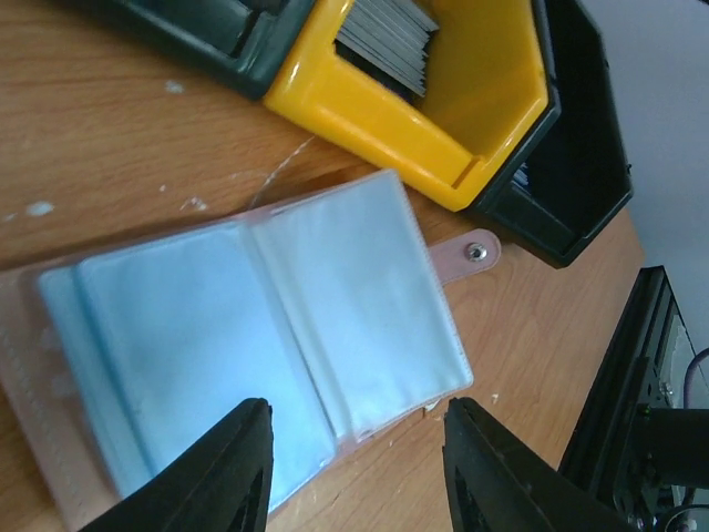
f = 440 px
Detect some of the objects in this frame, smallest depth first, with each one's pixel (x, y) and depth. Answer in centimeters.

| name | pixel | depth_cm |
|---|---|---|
| yellow plastic bin | [487, 74] | 22.6 |
| gray card stack | [393, 36] | 24.0 |
| black plastic bin | [575, 180] | 30.6 |

